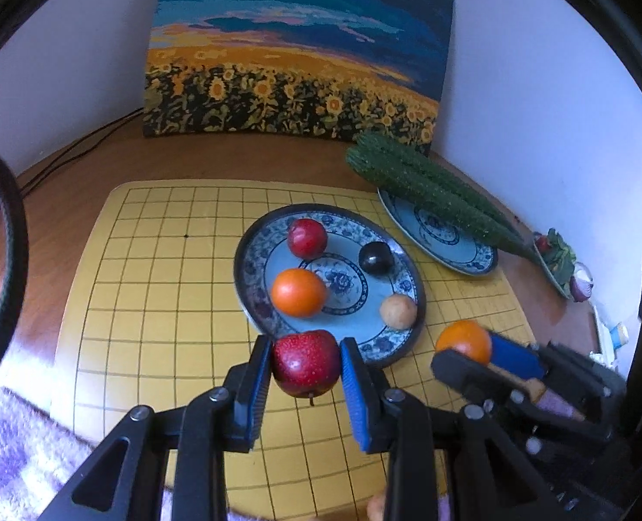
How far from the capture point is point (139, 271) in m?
0.16

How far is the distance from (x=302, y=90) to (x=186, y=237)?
0.909ft

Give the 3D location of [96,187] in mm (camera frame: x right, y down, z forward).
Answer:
(-237, -84, 201)

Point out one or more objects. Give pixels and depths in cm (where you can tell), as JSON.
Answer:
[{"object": "red apple", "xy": [306, 361], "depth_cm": 10.1}, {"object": "dark plum", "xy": [375, 258], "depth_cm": 20.0}, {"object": "tan round fruit", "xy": [398, 311], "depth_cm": 17.2}, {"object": "blue-patterned plate", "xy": [254, 257], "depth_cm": 18.7}, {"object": "purple cloth", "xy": [7, 452]}, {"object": "yellow grid mat", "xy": [150, 292], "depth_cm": 15.3}]

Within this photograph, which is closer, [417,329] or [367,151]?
[417,329]

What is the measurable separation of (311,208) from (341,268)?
0.201 feet

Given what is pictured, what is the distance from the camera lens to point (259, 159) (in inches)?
11.64

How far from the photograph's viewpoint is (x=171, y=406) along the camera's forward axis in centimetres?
11.5

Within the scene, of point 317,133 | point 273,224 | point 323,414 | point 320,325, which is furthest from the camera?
point 317,133

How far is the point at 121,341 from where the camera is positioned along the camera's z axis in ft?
0.41

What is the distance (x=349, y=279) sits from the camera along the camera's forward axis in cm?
20.6

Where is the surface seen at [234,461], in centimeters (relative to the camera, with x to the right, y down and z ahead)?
(-4.5, 10.8, 10.7)

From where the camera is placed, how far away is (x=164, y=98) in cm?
25.8

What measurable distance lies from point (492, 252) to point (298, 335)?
0.29 meters

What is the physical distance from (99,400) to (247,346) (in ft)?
0.34

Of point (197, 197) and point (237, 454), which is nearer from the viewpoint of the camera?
point (237, 454)

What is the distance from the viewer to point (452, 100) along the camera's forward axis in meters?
0.43

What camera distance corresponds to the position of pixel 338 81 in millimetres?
334
